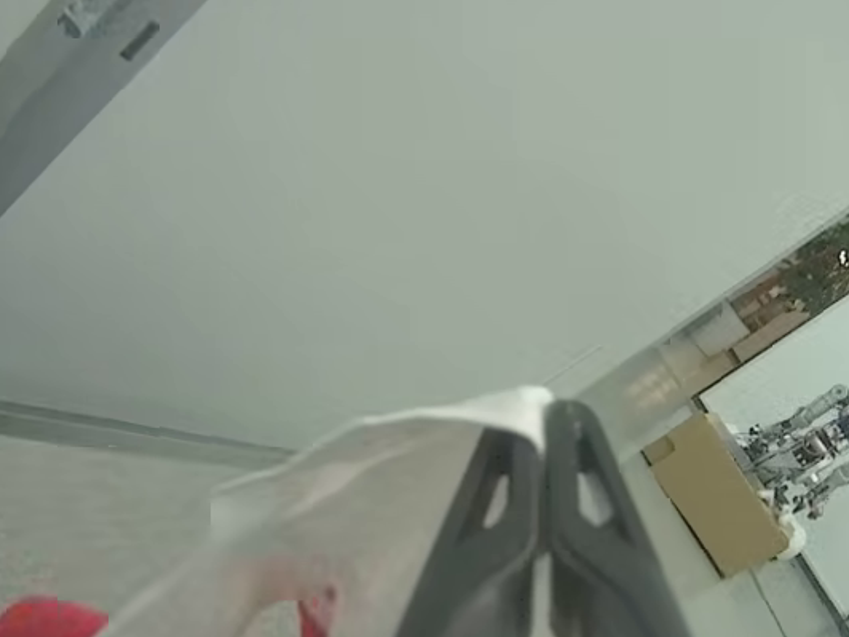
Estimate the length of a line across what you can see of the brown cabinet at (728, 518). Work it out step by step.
Real span ≈ 59.5 cm
Opposite edges: (670, 434), (760, 564)
Span in pixels = √((760 − 670)² + (564 − 434)²) = 158 px
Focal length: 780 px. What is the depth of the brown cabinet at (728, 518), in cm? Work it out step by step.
Depth = focal length × real span / span in pixels = 780 × 59.5 / 158 = 293.7 cm
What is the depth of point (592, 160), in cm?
85.4
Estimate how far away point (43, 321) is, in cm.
69.8
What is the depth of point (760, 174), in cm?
102.8
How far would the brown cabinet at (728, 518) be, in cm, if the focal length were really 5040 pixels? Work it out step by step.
Depth = focal length × real span / span in pixels = 5040 × 59.5 / 158 = 1898.0 cm
